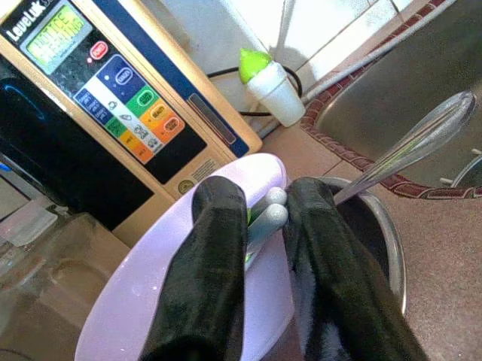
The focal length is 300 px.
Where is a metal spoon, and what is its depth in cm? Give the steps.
Location: (418, 138)
Edge pixels: (398, 141), (416, 162)
Apparent span = sqrt((416 - 398)^2 + (162 - 141)^2) = 28 px
Actual span: about 1.2 cm
Distance from the camera = focal length * actual span / apparent span = 300 * 1.2 / 28 = 12.9 cm
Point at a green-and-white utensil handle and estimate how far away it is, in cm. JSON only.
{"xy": [266, 217], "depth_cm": 9.5}
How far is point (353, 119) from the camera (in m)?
0.409
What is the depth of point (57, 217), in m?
0.266
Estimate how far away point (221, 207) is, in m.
0.082
